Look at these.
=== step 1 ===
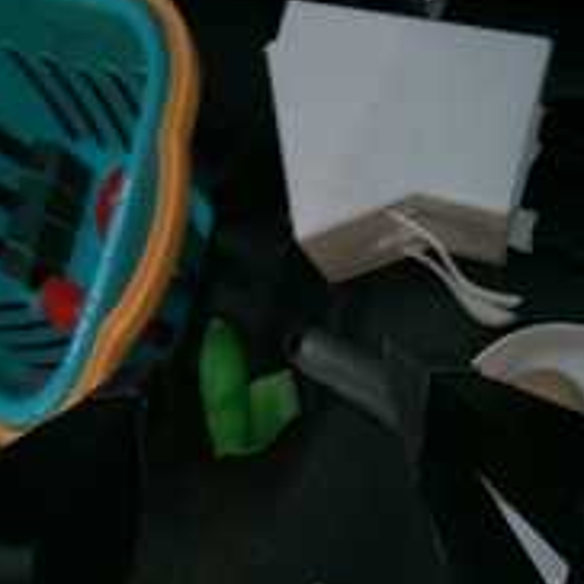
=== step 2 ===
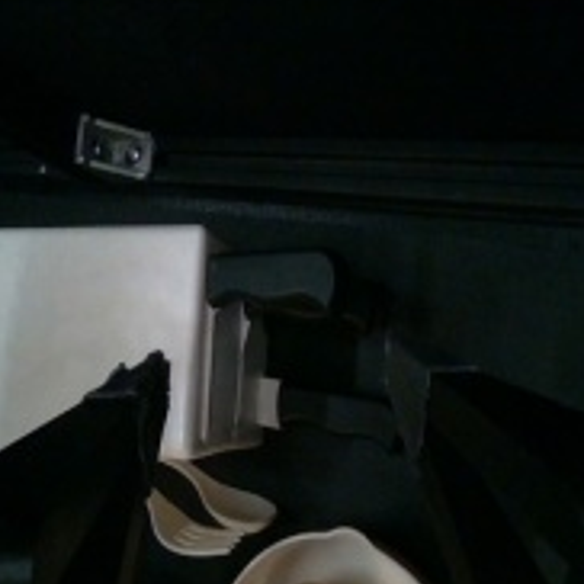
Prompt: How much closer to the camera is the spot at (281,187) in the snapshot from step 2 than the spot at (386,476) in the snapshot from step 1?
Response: 4.8 cm

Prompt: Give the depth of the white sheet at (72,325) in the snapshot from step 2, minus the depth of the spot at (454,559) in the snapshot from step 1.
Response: 9.0 cm

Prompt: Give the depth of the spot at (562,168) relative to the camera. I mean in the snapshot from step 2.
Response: roughly 20.0 cm

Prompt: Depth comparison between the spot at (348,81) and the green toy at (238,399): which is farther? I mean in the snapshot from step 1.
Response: the green toy at (238,399)

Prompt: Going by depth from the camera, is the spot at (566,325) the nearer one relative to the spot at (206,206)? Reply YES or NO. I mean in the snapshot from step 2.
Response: YES

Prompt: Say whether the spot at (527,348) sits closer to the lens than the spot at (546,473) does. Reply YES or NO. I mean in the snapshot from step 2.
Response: NO

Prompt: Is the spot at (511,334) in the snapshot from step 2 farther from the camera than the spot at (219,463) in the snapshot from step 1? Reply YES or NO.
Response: NO

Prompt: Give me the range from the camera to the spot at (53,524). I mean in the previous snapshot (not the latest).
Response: roughly 7.4 cm

